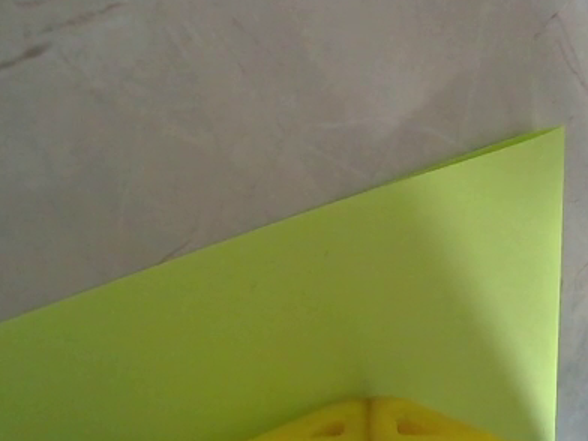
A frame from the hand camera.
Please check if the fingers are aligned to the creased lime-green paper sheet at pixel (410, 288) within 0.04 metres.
Yes.
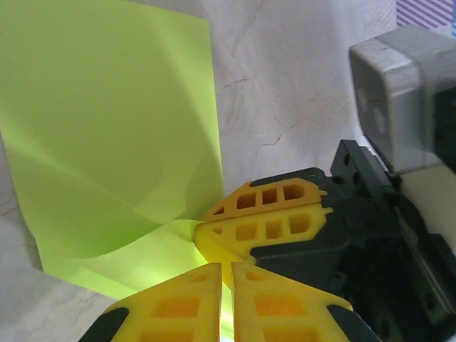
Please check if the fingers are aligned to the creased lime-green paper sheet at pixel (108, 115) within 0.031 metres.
No.
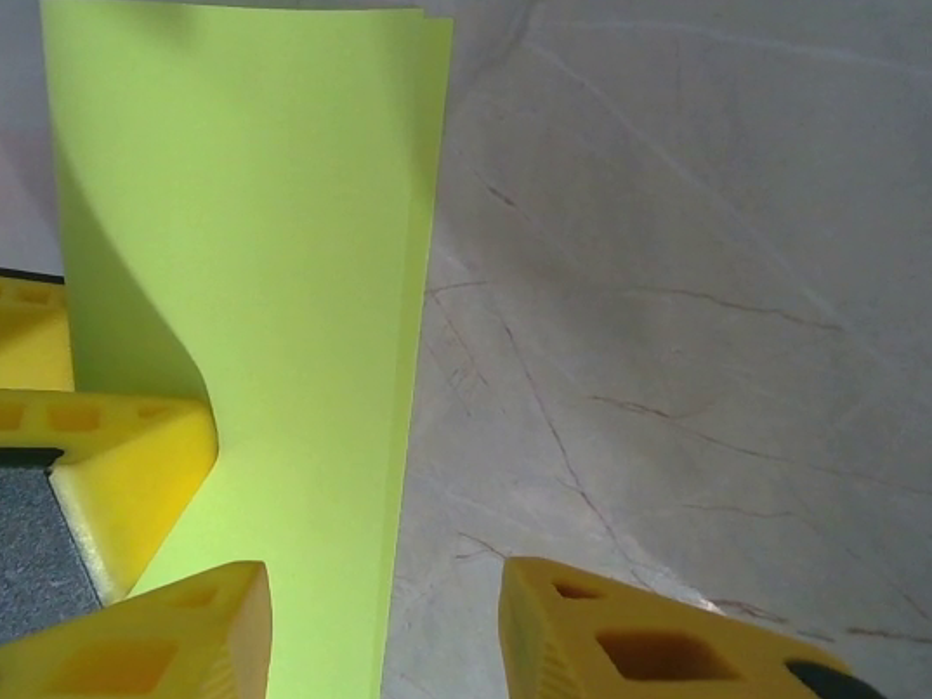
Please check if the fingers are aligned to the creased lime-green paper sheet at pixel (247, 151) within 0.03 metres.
No.
